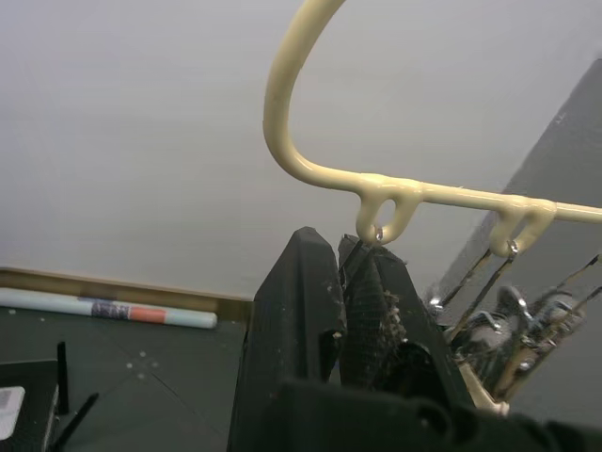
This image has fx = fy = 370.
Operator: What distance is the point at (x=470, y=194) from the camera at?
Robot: roughly 9.6 cm
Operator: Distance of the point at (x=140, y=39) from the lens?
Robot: roughly 52.3 cm
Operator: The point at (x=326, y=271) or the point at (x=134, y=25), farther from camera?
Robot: the point at (x=134, y=25)
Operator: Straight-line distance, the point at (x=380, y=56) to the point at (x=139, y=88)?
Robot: roughly 37.5 cm
